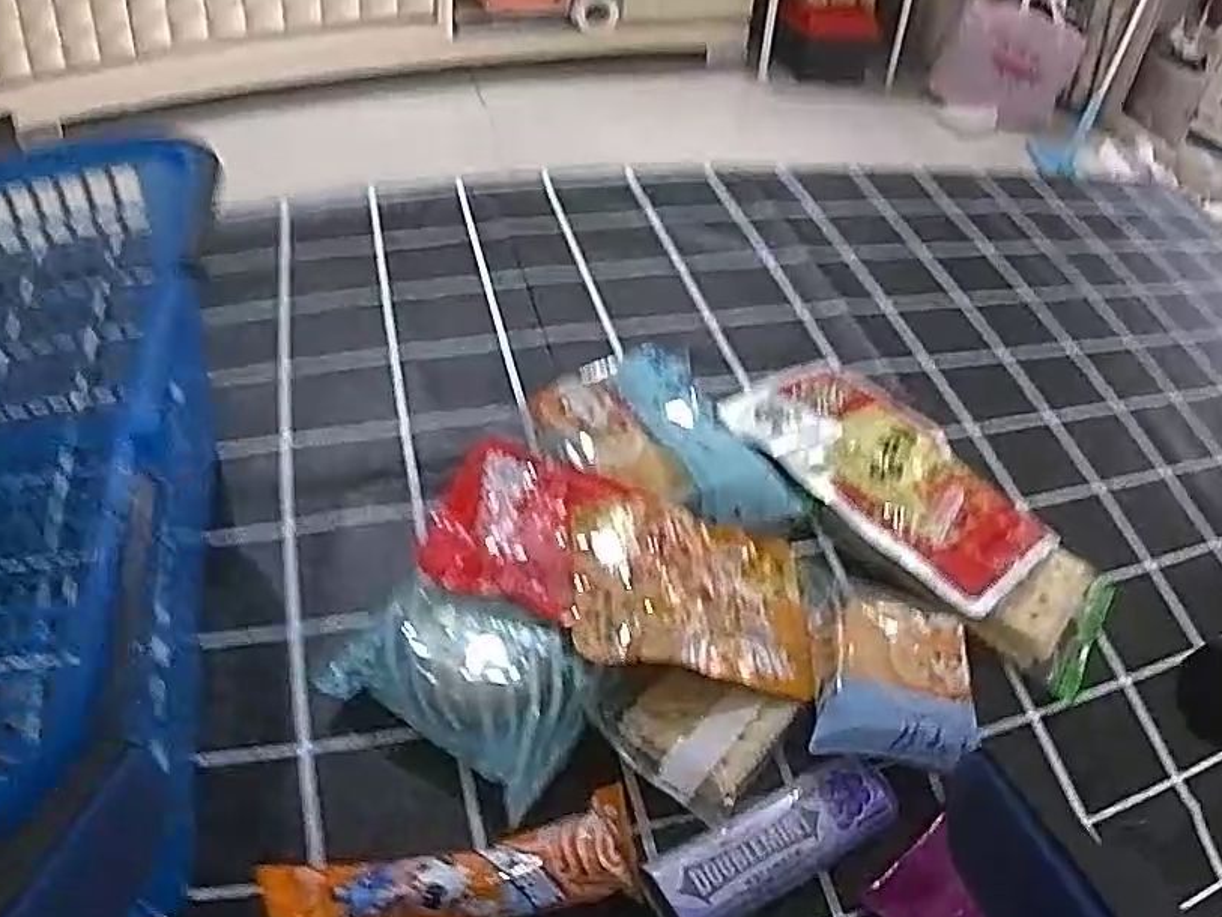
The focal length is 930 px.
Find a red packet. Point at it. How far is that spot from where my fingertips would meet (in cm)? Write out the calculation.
Where the fingertips would meet: at (549, 719), depth ≈ 13.1 cm
Red packet: at (499, 532), depth ≈ 28.6 cm
Forward = object depth - fingertip depth = 28.6 - 13.1 = 15.5 cm
Right of the fingertips ≈ -1.6 cm
Down from the fingertips ≈ -1.8 cm
Straight-line distance = sqrt(forward^2 + right^2 + down^2) = sqrt(15.5^2 + (-1.6)^2 + (-1.8)^2) = 15.7 cm
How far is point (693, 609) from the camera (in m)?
0.273
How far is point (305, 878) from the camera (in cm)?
22.2
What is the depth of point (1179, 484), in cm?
37.1
